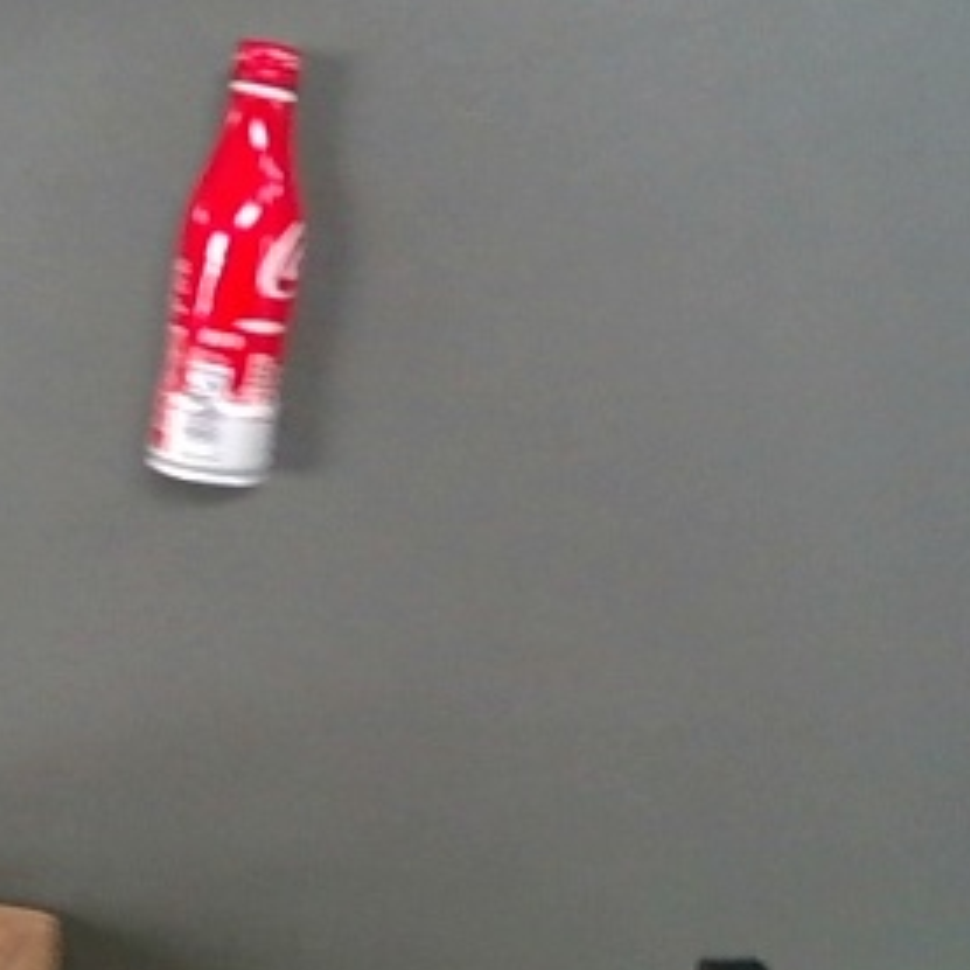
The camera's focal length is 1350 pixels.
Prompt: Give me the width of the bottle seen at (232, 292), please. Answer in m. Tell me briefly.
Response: Side to side, the width of the bottle seen at (232, 292) is about 0.052 metres.

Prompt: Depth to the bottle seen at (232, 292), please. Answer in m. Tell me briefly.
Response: Along the camera's viewing axis, the bottle seen at (232, 292) is 0.565 metres out.

